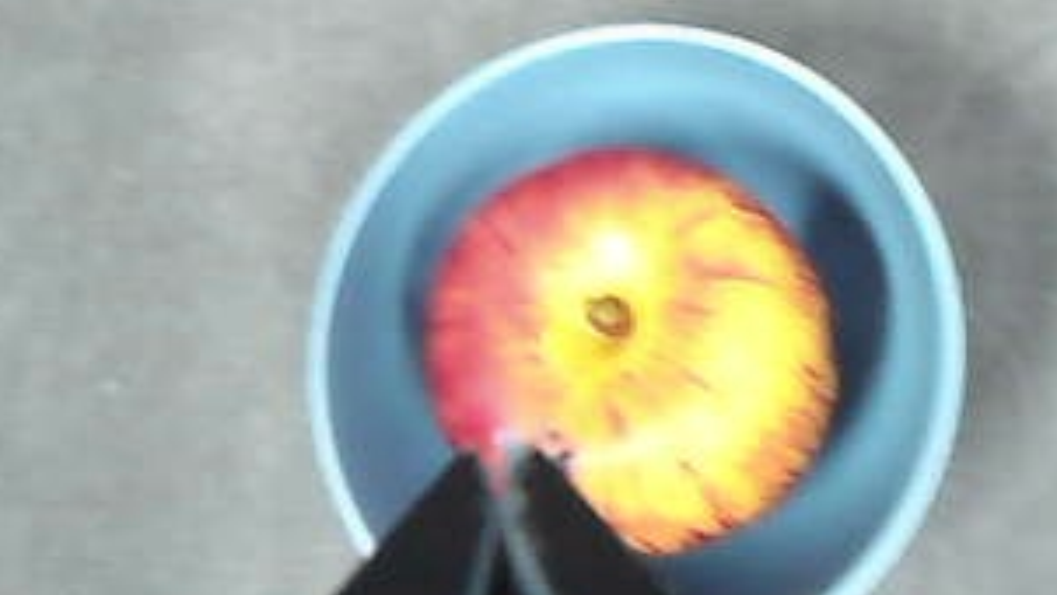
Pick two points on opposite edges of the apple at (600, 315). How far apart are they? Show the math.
Real size ≈ 7.5 cm
Edges: (455, 232), (822, 443)
Apparent size = √((822 - 455)² + (443 - 232)²) = 423 px
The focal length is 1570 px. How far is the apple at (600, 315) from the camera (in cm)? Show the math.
Distance from the camera = focal length · real size / apparent size = 1570 · 7.5 / 423 = 27.8 cm
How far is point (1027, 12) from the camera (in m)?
0.326
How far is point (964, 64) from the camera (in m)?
0.329
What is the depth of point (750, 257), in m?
0.272
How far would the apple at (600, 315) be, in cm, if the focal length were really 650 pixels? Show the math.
Distance from the camera = focal length · real size / apparent size = 650 · 7.5 / 423 = 11.5 cm
